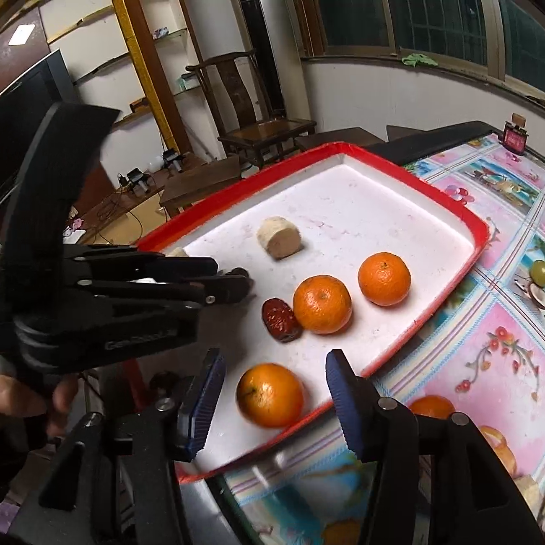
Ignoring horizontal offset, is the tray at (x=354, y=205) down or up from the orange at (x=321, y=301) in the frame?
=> up
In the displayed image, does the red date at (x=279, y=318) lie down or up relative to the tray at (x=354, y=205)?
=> down
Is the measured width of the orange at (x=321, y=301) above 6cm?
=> No.
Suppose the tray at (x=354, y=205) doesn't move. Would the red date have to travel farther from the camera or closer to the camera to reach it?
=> farther
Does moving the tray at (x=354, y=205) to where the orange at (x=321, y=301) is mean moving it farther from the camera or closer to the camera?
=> closer
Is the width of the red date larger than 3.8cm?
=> No.
